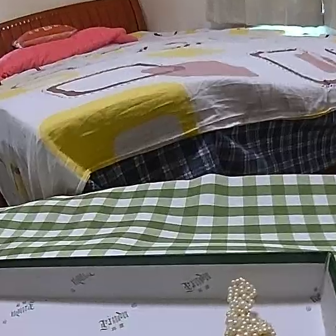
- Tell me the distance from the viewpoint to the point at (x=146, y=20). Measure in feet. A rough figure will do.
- ~9 ft.
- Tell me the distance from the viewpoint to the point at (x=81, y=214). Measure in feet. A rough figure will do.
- ~1 ft.
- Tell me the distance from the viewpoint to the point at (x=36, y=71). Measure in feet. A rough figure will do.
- ~5 ft.
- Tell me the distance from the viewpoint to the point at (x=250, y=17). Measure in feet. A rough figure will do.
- ~6 ft.
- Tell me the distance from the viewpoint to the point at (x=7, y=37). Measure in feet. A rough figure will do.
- ~7 ft.
